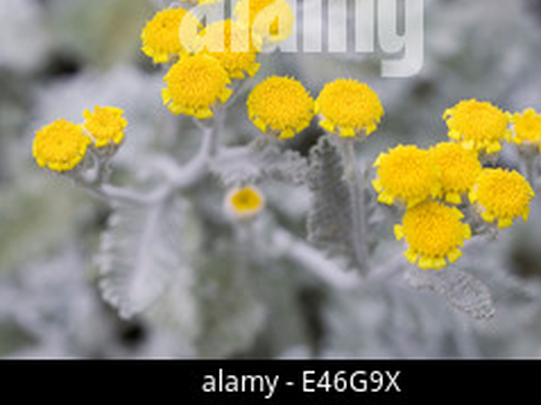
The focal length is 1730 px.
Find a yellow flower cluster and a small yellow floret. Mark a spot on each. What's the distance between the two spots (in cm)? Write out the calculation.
Yellow flower cluster: pixel (469, 179), depth ~ 24.9 cm
Small yellow floret: pixel (433, 234), depth ~ 24.7 cm
Offset across the image ~ 0.9 cm
Depth offset = 24.9 - 24.7 = 0.2 cm
Total distance = sqrt(offset across the image**2 + depth offset**2) = sqrt(0.9**2 + 0.2**2) = 0.9 cm
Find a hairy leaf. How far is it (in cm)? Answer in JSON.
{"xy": [139, 256], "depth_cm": 28.3}
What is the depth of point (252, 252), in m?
0.33
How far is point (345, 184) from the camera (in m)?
0.27
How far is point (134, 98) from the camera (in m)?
0.36
